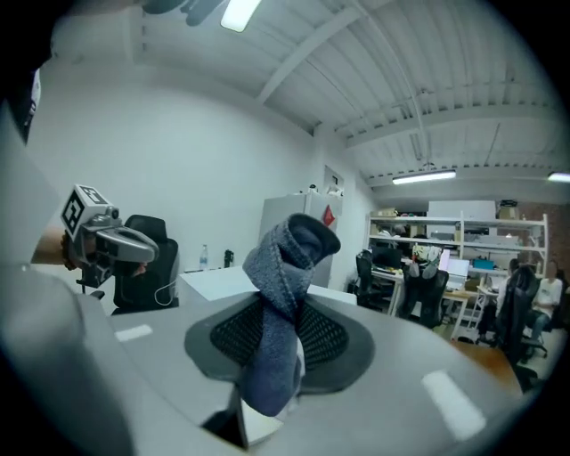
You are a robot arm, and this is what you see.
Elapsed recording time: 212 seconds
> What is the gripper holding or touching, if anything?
A bluish-grey fabric item
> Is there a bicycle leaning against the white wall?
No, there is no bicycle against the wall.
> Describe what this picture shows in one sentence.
A wide fisheye view from a gripper shows a bluish-grey fabric item in front of dark gripper fingers, with a white-walled workspace of desks, office chairs and shelves behind it.
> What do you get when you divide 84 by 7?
Dividing 84 by 7 gives 12.
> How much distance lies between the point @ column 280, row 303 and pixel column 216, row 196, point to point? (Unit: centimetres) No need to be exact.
Around 125 centimeters
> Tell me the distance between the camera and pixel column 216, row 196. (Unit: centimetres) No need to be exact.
Around 113 centimeters
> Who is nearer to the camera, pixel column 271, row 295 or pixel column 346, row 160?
Pixel column 271, row 295
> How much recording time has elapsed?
The elapsed recording time is 212 seconds.
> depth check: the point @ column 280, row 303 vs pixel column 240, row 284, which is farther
Pixel column 240, row 284
